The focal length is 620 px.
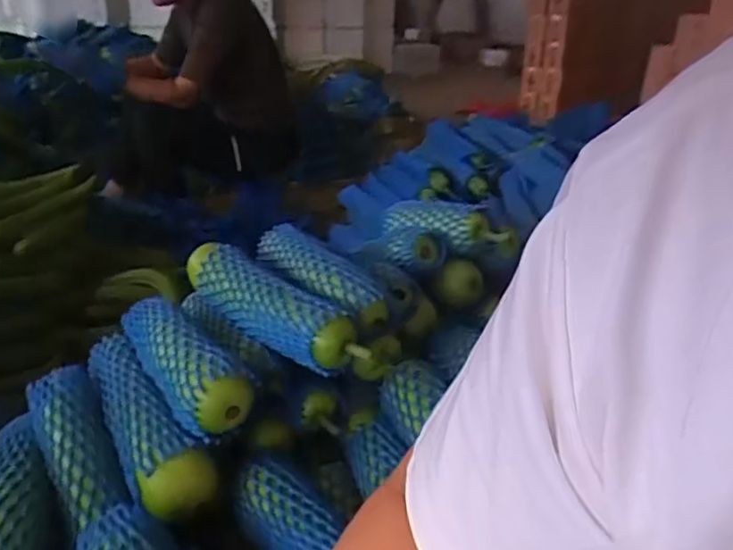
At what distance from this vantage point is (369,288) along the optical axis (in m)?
0.66

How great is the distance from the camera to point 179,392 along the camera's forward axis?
0.58 meters

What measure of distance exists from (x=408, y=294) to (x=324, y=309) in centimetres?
14.9

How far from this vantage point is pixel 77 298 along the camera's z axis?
1230 mm

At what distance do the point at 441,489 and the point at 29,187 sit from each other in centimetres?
134.7

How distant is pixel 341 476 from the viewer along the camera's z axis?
632 millimetres

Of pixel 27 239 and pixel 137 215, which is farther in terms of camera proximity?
pixel 137 215

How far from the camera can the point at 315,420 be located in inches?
26.59

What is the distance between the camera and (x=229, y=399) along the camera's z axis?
0.58 metres

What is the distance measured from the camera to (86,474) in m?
0.57

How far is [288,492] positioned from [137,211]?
3.637ft

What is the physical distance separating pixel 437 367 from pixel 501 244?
21.2 centimetres

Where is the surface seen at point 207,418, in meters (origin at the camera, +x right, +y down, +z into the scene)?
(-0.149, 0.134, 0.572)

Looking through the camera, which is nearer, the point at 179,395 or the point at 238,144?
the point at 179,395

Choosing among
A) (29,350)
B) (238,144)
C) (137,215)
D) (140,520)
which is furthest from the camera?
(238,144)

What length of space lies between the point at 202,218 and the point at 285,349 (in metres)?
1.06

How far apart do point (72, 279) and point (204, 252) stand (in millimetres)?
698

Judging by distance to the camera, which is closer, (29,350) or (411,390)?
(411,390)

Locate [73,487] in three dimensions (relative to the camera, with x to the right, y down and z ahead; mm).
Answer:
(-276, 200, 569)

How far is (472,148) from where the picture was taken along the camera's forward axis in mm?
1306

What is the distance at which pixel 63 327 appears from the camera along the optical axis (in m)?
1.20

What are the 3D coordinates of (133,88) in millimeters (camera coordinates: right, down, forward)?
(-558, -446, 1453)

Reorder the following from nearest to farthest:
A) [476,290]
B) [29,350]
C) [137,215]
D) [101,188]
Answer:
[476,290] → [29,350] → [137,215] → [101,188]
